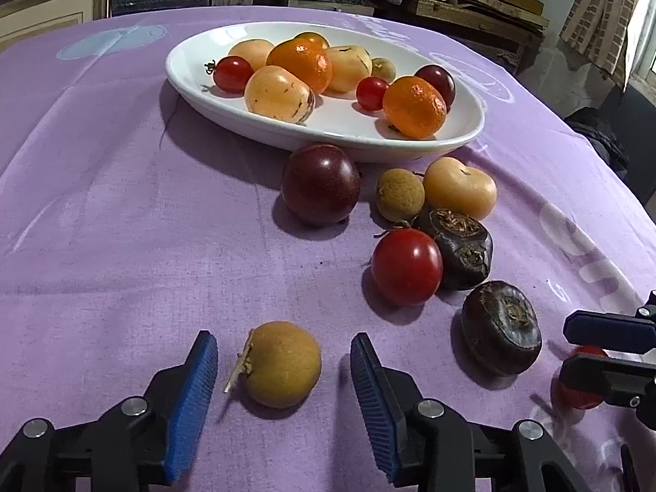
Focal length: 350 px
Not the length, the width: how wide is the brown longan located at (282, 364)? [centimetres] Just about 2.5 cm.
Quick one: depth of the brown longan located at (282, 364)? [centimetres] It's roughly 10.6 cm from the lens.
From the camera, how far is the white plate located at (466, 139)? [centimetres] I'd estimate 19.0 cm.
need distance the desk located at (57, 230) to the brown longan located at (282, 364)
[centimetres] Estimated: 14.1 cm.
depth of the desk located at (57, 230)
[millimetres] Around 159 mm.
